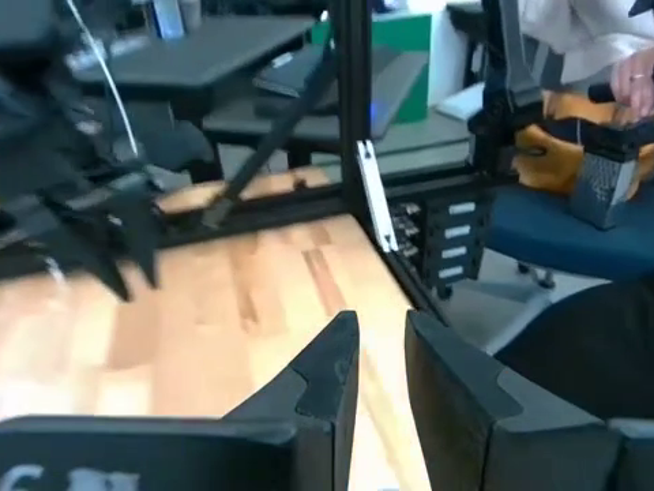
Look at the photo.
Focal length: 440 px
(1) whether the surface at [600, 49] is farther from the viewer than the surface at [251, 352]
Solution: Yes
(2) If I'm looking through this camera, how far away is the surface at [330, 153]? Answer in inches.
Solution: 30.8 in
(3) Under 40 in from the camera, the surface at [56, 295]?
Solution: Yes
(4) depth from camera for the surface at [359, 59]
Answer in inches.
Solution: 21.1 in
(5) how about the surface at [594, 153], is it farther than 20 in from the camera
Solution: Yes
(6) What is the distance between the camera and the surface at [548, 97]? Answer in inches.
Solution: 47.3 in
